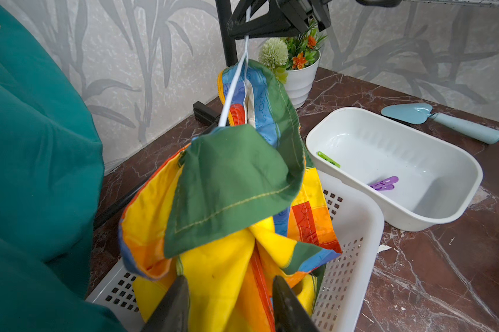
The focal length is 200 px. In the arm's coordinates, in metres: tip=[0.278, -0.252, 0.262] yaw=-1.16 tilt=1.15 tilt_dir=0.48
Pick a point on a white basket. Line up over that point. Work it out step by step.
White basket: at (355, 211)
Where the gripper would land: (259, 325)
Gap right in the image ~ 0.148 m
Gap up in the image ~ 0.113 m
Image right, in the arm's axes = (cos(yaw), sin(yaw)) = (cos(-1.16), sin(-1.16)) = (0.399, -0.917)
Image up, in the arm's axes = (-sin(yaw), cos(yaw)) = (0.917, 0.399)
Move = gap right * image right + gap up * image up = 0.148 * (0.399, -0.917) + 0.113 * (0.917, 0.399) = (0.163, -0.091) m
Target = tip + move = (0.278, -0.252) + (0.163, -0.091) = (0.441, -0.343) m
Length of the move = sqrt(0.163**2 + (-0.091)**2) = 0.187 m
Already lined up (within 0.02 m)? 0.187 >= 0.02, so no
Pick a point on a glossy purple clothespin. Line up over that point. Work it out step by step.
Glossy purple clothespin: at (385, 185)
Where the gripper would land: (259, 325)
Gap right in the image ~ 0.249 m
Gap up in the image ~ 0.193 m
Image right, in the arm's axes = (cos(yaw), sin(yaw)) = (cos(-1.16), sin(-1.16)) = (0.399, -0.917)
Image up, in the arm's axes = (-sin(yaw), cos(yaw)) = (0.917, 0.399)
Move = gap right * image right + gap up * image up = 0.249 * (0.399, -0.917) + 0.193 * (0.917, 0.399) = (0.276, -0.151) m
Target = tip + move = (0.278, -0.252) + (0.276, -0.151) = (0.554, -0.403) m
Length of the move = sqrt(0.276**2 + (-0.151)**2) = 0.315 m
Already lined up (within 0.02 m)? 0.315 >= 0.02, so no
